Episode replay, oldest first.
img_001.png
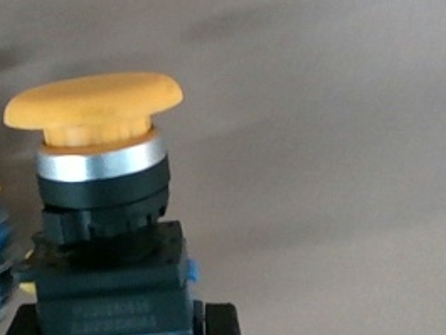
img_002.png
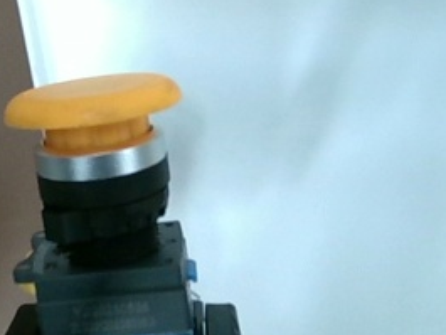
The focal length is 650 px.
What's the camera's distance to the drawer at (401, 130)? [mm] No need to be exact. 247
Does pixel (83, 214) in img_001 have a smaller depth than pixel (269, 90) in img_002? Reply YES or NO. YES
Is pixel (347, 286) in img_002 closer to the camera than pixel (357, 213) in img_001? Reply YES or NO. NO
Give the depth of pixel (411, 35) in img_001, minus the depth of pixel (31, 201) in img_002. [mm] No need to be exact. -245
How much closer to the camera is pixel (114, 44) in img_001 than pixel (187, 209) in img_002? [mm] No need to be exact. 61
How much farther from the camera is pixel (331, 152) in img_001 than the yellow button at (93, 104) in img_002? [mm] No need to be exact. 77
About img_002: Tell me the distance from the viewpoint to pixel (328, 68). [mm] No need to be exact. 234
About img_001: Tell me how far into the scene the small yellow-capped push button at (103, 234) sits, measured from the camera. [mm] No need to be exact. 143
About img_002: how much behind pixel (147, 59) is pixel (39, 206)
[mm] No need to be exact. 229
